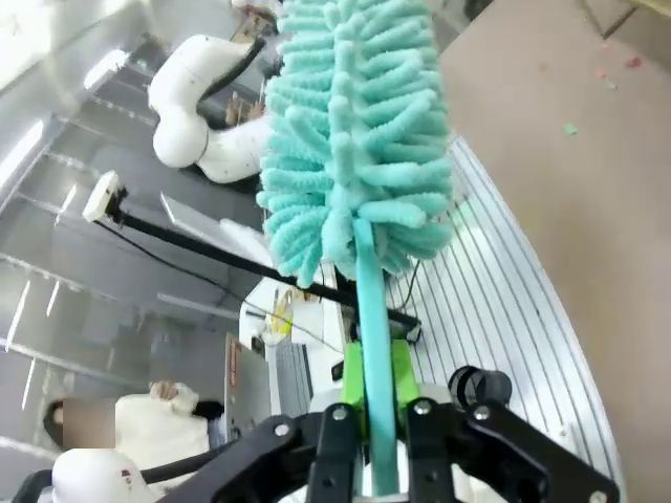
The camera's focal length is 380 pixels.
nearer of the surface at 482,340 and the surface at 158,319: The surface at 482,340.
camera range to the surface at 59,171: 2.60 m.
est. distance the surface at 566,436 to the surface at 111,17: 4.32 m.
